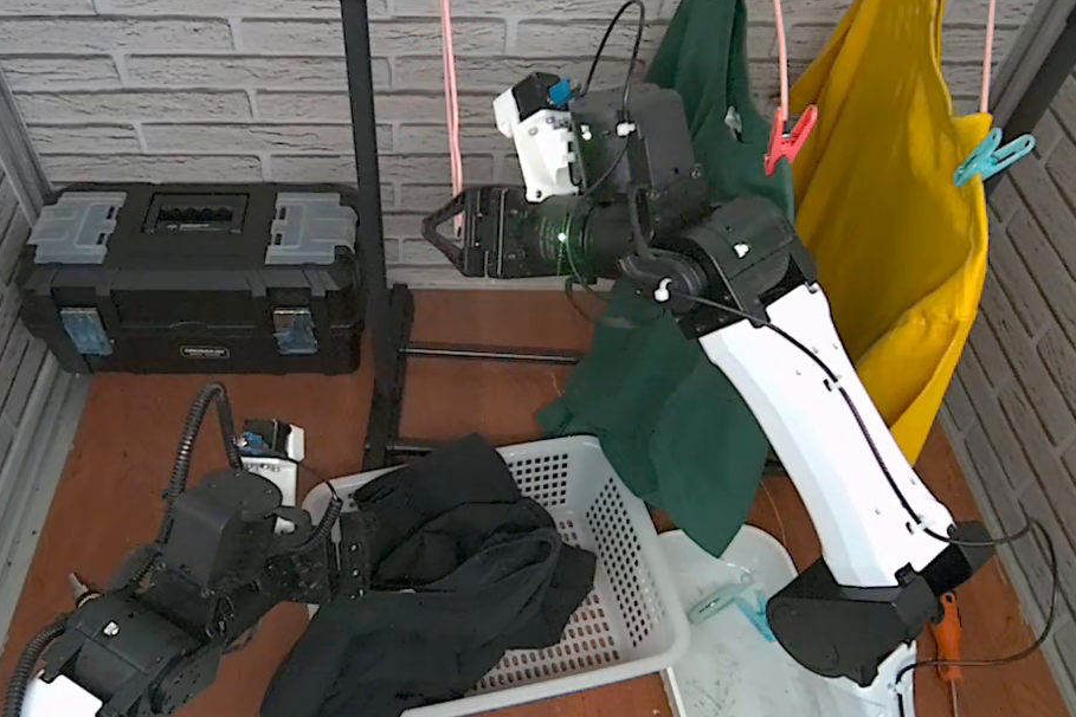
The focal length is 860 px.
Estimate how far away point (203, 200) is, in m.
1.094
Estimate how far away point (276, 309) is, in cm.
101.9
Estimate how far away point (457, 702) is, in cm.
77.1
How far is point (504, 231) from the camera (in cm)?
61.2
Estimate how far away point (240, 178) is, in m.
1.127
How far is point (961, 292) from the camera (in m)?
0.582
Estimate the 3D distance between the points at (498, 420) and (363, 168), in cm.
41.0
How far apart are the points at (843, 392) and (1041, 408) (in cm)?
64.7
